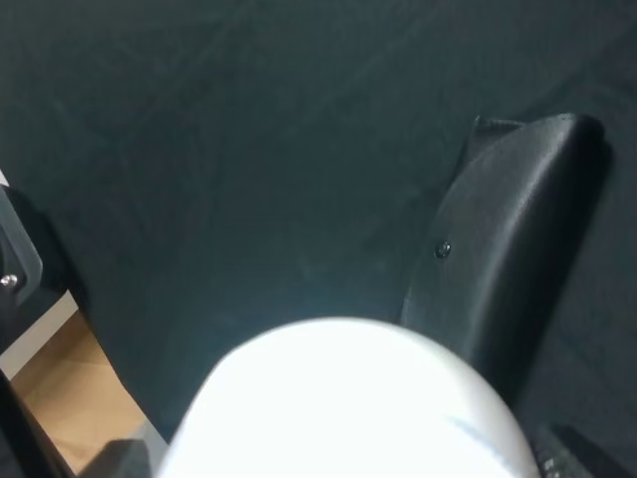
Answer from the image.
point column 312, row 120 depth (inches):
19.5
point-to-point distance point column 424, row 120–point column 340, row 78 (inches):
2.5
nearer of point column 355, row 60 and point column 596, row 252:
point column 596, row 252
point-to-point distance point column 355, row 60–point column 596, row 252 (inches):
7.3
